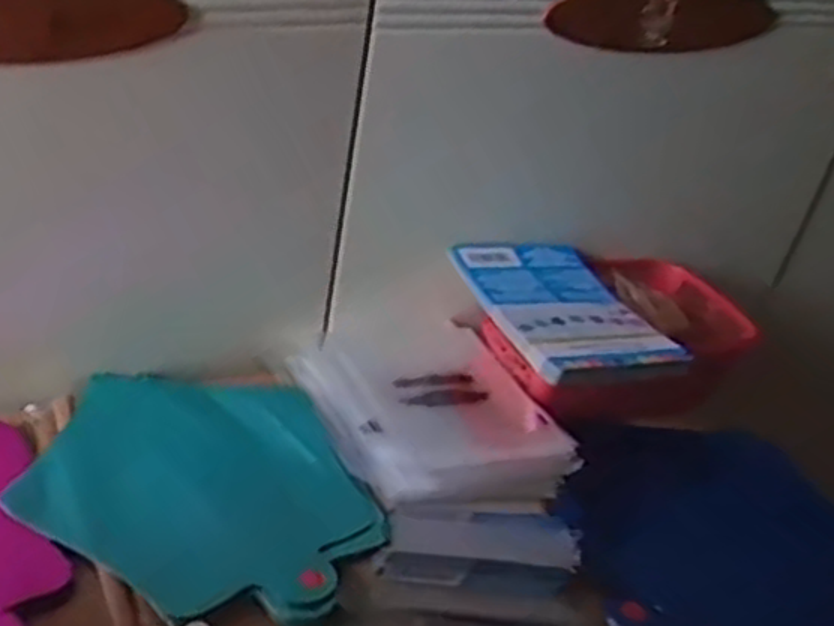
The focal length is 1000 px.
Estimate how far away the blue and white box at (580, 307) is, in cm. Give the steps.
Endpoints: (450, 249), (690, 360)
Actual size: about 20.8 cm
Apparent size = sqrt((690 - 450)^2 + (360 - 249)^2) = 264 px
Distance from the camera = focal length * actual size / apparent size = 1000 * 20.8 / 264 = 78.8 cm
